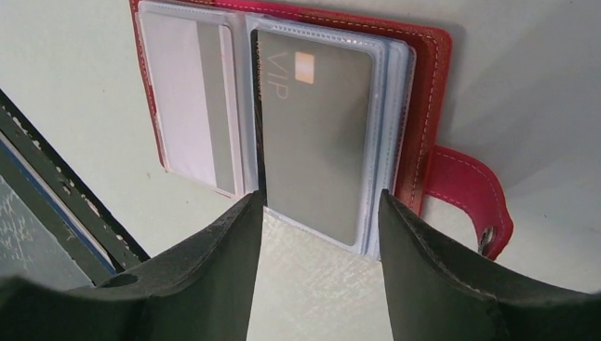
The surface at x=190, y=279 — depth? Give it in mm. ~75 millimetres
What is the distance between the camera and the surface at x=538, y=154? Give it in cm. ~12.5 centimetres
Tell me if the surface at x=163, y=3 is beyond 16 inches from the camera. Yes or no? no
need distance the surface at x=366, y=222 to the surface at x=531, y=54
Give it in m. ~0.086 metres
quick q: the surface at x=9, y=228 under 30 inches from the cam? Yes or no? yes
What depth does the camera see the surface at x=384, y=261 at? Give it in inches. ~5.1 inches
